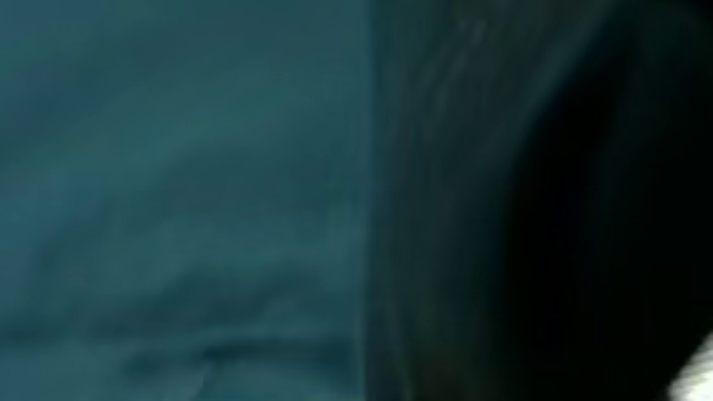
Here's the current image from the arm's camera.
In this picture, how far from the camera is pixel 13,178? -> 25.9 cm.
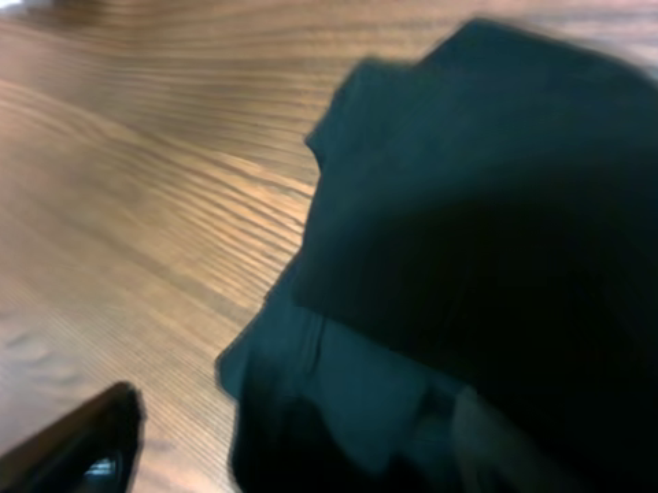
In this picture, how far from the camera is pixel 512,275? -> 18.5 cm.
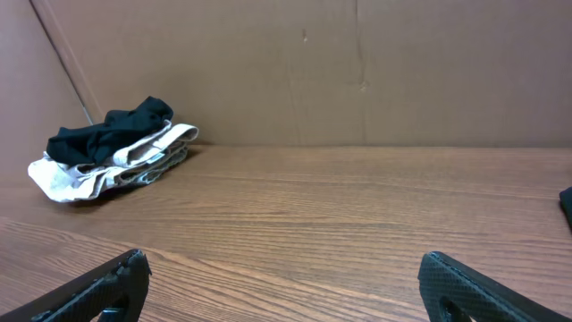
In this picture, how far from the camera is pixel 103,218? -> 52.3 cm.
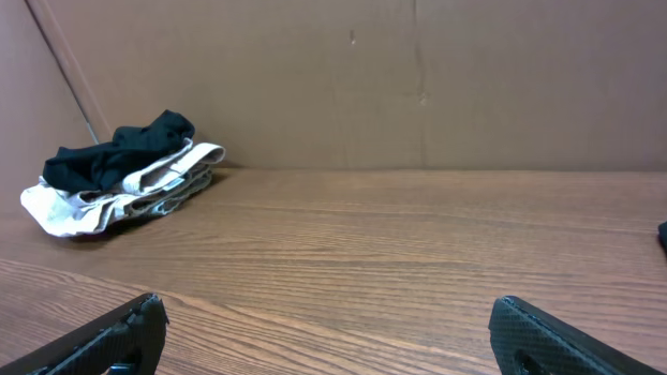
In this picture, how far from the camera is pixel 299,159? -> 71.8 cm.
